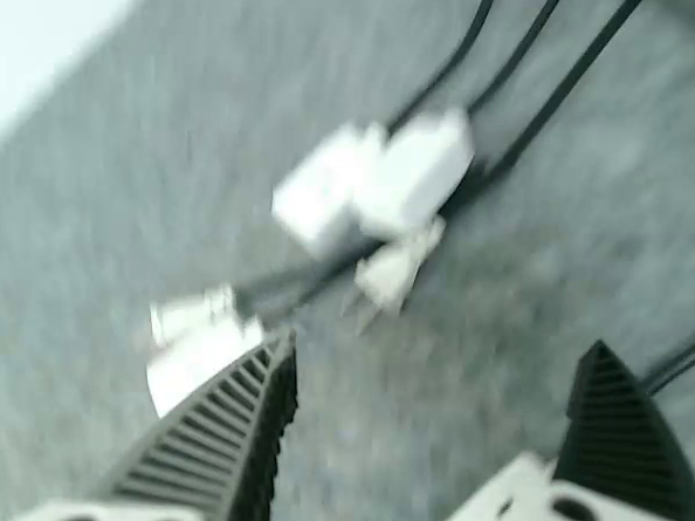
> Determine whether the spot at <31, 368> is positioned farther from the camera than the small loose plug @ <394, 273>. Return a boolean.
True
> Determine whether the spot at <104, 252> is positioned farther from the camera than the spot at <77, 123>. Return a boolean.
False
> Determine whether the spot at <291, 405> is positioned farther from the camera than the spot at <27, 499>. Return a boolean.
False
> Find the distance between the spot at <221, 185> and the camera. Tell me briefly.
Approximately 27.5cm.
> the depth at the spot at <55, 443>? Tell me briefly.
I'd estimate 25.8cm.
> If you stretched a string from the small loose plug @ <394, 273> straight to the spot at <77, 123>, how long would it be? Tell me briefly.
Best guess: 23.9cm.
